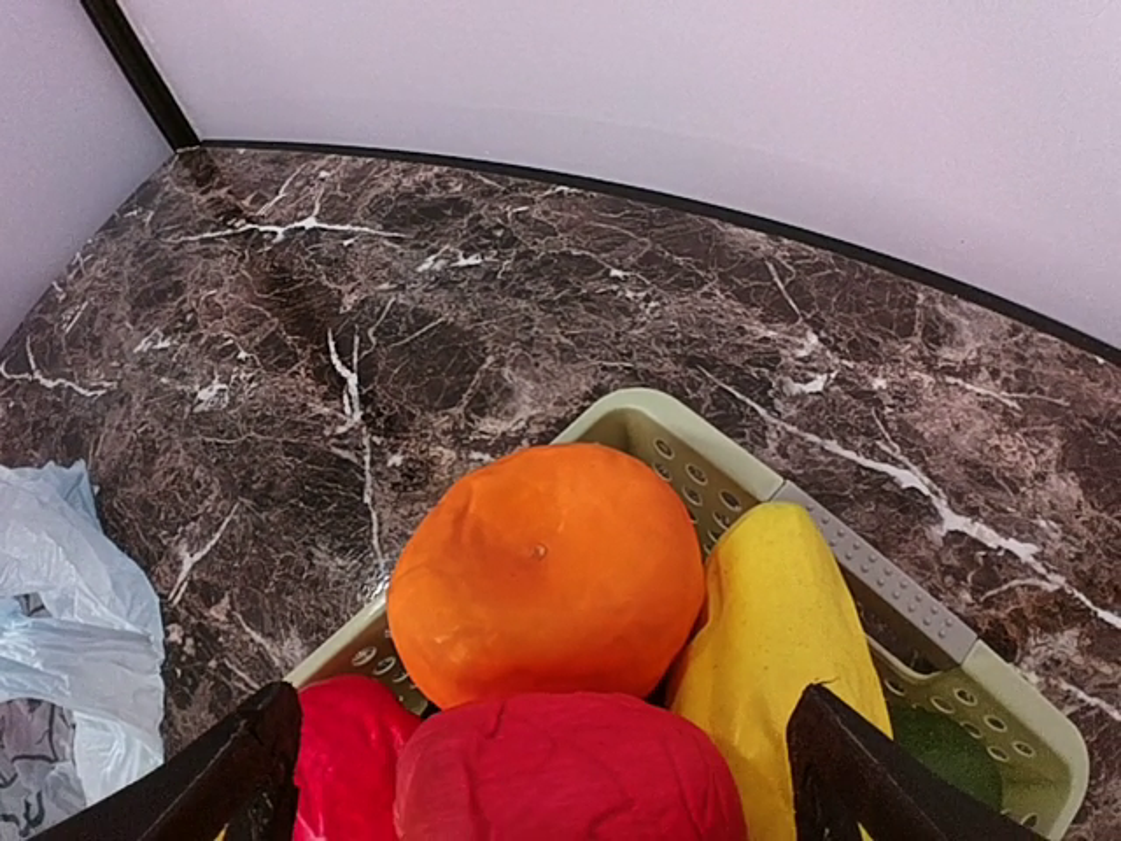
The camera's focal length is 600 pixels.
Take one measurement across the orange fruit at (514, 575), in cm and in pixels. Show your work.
True size: about 7.6 cm
Endpoints: (391, 582), (701, 565)
Size in pixels = sqrt((701 - 391)^2 + (582 - 565)^2) = 310 px
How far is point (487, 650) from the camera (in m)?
0.12
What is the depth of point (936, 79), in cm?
22.9
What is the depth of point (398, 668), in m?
0.19
